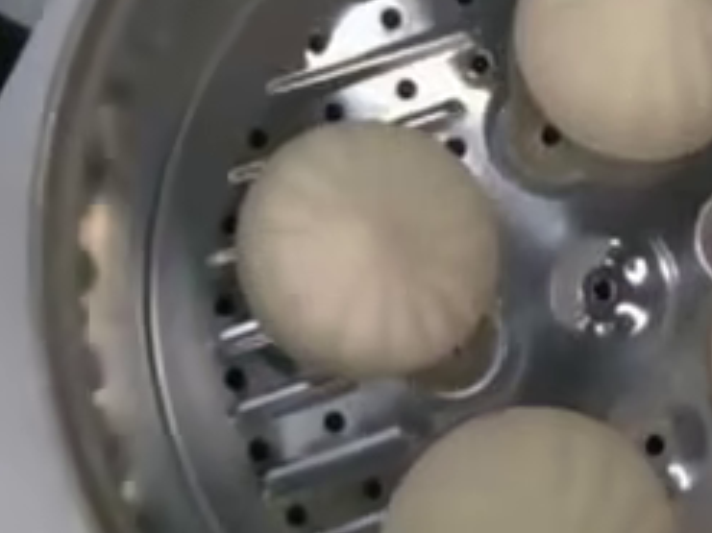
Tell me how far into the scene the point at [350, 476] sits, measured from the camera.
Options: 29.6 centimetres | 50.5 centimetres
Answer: 29.6 centimetres
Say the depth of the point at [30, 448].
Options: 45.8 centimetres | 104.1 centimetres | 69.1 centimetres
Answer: 45.8 centimetres
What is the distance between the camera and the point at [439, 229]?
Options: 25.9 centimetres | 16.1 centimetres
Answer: 25.9 centimetres
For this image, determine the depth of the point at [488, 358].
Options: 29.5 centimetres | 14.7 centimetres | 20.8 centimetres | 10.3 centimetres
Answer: 29.5 centimetres
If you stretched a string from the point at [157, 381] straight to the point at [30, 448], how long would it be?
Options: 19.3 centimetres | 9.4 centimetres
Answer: 19.3 centimetres
